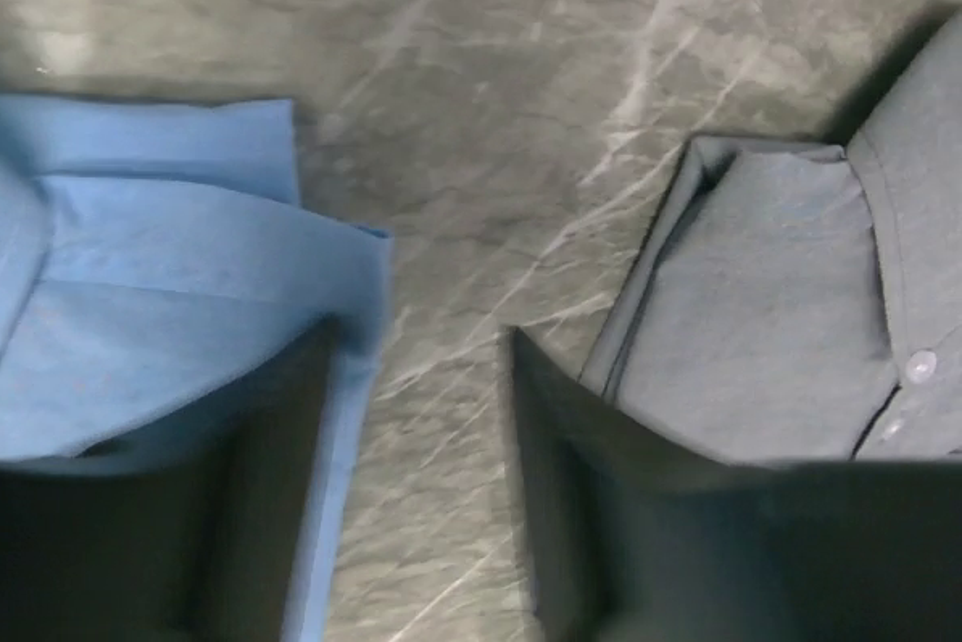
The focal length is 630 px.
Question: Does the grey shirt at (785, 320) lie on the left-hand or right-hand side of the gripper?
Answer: right

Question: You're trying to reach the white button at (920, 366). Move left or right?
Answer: right

